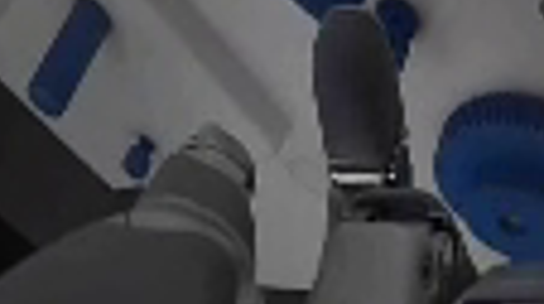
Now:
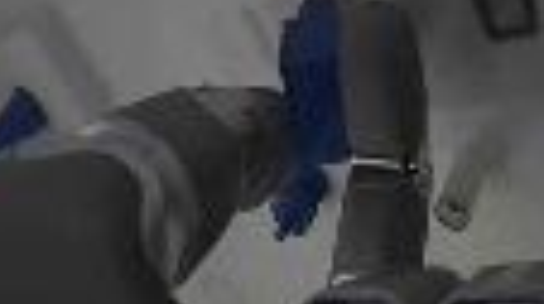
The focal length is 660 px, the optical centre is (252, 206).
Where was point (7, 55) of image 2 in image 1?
out of view
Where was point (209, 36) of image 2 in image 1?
out of view
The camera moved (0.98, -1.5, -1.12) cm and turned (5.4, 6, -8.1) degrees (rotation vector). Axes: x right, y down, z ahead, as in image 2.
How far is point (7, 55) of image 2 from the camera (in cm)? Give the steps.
Match in image 1: out of view, so can't triangulate
Depth ≈ 23.9 cm
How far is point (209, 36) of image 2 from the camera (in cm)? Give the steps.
Match in image 1: out of view, so can't triangulate
Depth ≈ 18.0 cm
